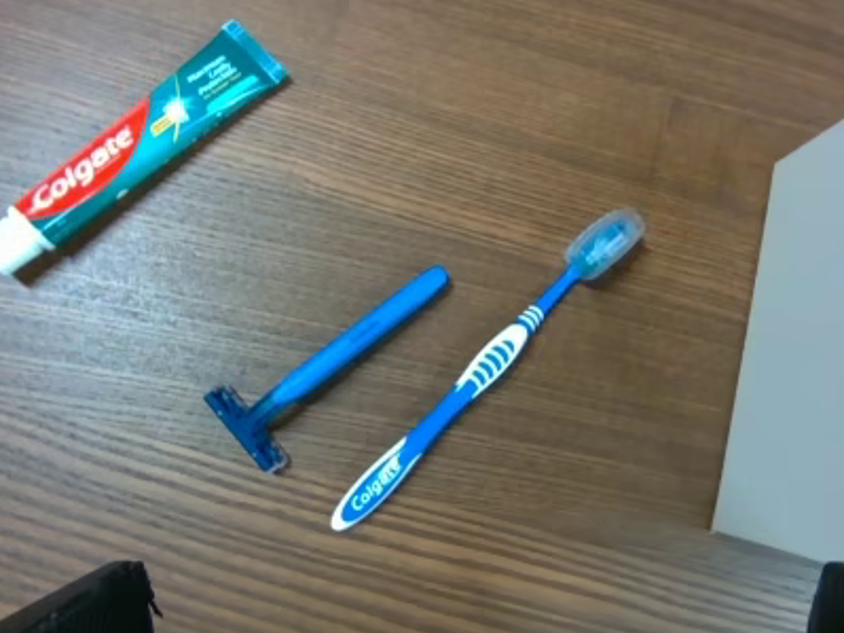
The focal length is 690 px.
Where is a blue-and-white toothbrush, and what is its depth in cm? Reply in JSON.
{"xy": [614, 233], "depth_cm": 30.4}
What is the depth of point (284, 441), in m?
0.29
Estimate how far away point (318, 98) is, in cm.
31.0
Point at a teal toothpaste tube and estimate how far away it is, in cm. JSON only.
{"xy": [233, 73], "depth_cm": 29.6}
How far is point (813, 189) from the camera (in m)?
0.30
